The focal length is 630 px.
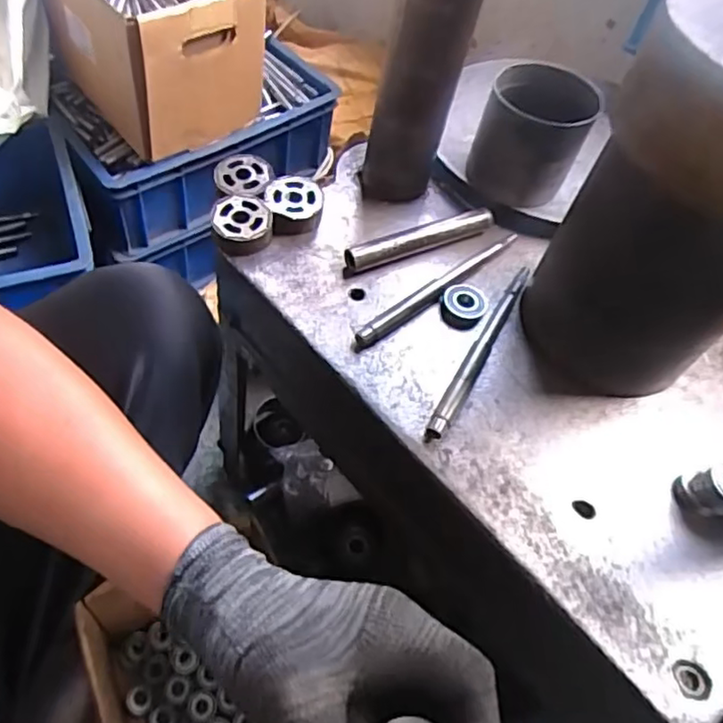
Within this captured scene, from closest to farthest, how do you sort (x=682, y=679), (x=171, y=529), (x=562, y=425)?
(x=171, y=529) < (x=682, y=679) < (x=562, y=425)

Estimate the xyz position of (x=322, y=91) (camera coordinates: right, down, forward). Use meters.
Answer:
(-0.061, -0.412, 0.923)

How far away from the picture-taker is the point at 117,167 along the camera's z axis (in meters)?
0.767

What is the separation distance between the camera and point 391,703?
0.974 feet

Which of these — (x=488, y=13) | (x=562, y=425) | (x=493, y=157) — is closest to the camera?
(x=562, y=425)

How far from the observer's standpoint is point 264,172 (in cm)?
54.0

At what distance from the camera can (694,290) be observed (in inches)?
16.14

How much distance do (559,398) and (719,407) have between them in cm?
12.0

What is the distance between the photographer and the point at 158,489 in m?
0.340

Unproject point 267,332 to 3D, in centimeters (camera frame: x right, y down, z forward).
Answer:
(-8.1, -2.6, 53.2)

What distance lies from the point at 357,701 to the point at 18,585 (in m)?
0.267

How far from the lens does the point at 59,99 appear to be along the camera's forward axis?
0.821 meters

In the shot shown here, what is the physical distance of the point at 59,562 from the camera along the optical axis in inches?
17.56

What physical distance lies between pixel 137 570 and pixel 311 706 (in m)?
0.113

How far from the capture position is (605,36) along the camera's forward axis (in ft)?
3.062

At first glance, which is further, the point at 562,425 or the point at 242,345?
the point at 242,345

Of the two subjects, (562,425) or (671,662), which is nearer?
(671,662)

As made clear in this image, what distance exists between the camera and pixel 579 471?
463 mm

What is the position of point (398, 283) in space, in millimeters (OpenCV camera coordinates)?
(30, -68, 538)

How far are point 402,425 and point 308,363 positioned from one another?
98mm

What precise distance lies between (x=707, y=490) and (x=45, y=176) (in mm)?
821

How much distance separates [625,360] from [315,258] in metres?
0.246
